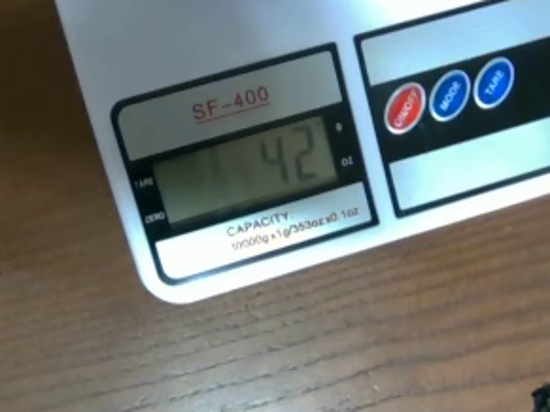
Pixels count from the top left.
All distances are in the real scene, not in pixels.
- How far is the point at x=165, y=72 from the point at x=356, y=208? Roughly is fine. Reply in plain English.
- Estimated: 7 cm.
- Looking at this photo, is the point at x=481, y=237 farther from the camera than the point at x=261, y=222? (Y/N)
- Y
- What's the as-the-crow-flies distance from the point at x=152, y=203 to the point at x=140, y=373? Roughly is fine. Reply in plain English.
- Roughly 6 cm.
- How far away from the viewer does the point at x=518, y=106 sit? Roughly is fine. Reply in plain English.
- Estimated at 19 cm.
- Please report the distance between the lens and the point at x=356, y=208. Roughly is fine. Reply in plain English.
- Around 18 cm.
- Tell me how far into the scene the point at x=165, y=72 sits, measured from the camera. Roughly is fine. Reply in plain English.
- 17 cm or so.
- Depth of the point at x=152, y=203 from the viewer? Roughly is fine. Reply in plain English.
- Around 17 cm.
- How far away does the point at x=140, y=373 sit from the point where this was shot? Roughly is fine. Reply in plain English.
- Depth: 19 cm.
